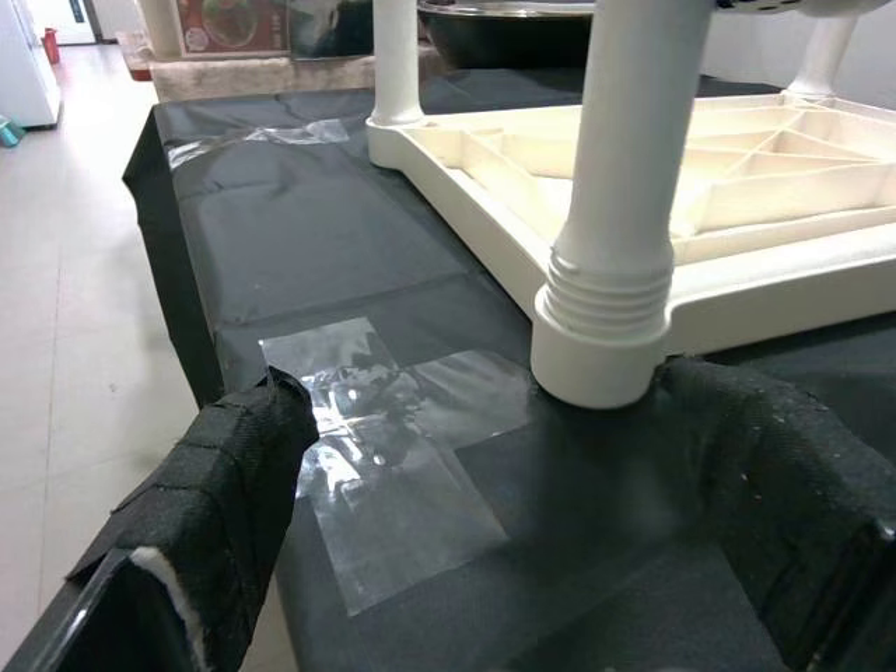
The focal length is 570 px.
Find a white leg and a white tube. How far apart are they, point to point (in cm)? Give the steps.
White leg: pixel (598, 329), depth ≈ 21.2 cm
White tube: pixel (832, 34), depth ≈ 58.6 cm
Gap in the image plane ≈ 45.2 cm
Depth gap = 58.6 - 21.2 = 37.4 cm
Straight-line distance = sqrt(gap in the image plane^2 + depth gap^2) = sqrt(45.2^2 + 37.4^2) = 58.7 cm
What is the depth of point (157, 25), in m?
0.990
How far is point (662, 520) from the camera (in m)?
0.189
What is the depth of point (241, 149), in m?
0.537
